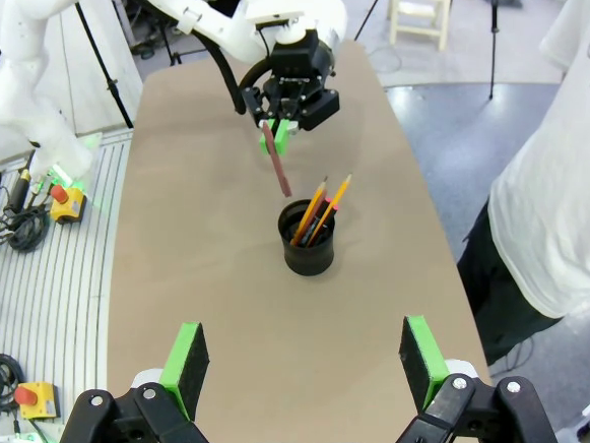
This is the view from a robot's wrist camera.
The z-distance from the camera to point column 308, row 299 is 0.6 m.
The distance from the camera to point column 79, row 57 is 1.5 m.
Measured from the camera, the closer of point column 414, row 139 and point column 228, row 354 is point column 228, row 354.
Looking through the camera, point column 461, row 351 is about 0.5 m away.
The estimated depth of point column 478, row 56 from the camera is 2.4 m.
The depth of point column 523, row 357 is 1.3 m.
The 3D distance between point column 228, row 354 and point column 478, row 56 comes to 2.9 m.
